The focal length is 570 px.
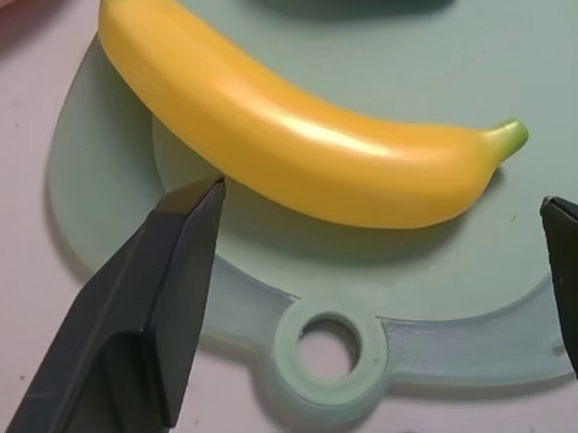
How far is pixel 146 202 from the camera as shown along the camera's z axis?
0.640ft

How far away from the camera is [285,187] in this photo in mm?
168

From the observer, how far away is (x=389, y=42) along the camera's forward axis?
23.5 cm

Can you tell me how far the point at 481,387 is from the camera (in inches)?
6.78

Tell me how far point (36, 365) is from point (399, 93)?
0.156 metres

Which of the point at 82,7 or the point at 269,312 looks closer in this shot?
the point at 269,312

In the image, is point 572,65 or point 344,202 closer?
point 344,202

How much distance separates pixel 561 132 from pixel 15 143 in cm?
20.3

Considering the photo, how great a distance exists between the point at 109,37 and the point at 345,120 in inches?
3.29

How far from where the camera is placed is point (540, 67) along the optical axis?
0.231 metres

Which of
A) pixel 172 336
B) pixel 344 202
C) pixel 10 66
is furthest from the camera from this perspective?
pixel 10 66

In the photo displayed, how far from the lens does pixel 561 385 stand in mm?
173

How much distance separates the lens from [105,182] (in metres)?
0.198

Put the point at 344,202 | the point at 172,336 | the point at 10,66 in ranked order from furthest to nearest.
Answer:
the point at 10,66, the point at 344,202, the point at 172,336

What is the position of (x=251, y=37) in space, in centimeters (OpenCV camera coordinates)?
(-1.6, -7.3, 23.0)

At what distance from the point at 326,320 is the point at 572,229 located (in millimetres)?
90

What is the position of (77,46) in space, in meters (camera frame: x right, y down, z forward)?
(-0.082, -0.067, 0.224)

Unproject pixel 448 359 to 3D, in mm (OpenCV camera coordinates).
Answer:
(49, 44, 175)

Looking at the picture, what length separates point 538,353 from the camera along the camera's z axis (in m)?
0.177

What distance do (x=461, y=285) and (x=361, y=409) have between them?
0.171 feet

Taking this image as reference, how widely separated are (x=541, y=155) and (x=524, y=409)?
0.095 metres

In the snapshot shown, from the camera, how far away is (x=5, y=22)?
22.6 cm

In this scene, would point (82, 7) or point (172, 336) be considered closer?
point (172, 336)
